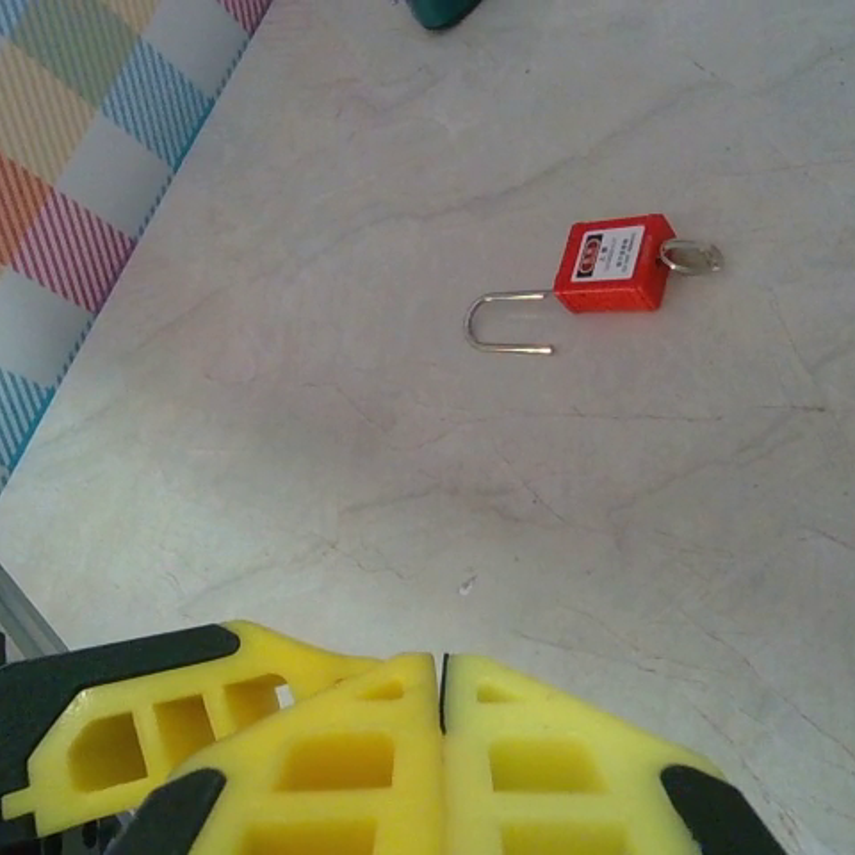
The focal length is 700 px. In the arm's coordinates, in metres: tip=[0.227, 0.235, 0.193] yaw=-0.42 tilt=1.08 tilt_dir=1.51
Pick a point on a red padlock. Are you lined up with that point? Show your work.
Red padlock: pixel (618, 262)
Where the gripper would land if it went straight down: (749, 765)
Offset right in the picture ≈ -0.006 m
Offset up in the picture ≈ 0.200 m
Picture right, in the arm's axes = (cos(yaw), sin(yaw)) = (cos(-0.42), sin(-0.42)) = (0.913, -0.408)
Picture up, in the arm's axes = (-sin(yaw), cos(yaw)) = (0.408, 0.913)
Move = offset right * picture right + offset up * picture up = -0.006 * (0.913, -0.408) + 0.200 * (0.408, 0.913) = (0.076, 0.185) m
New position = tip + move = (0.227, 0.235) + (0.076, 0.185) = (0.303, 0.420) m
Distance to move = sqrt(0.076^2 + 0.185^2) = 0.200 m
Lined up (within 0.02 m)? 0.200 >= 0.02, so no
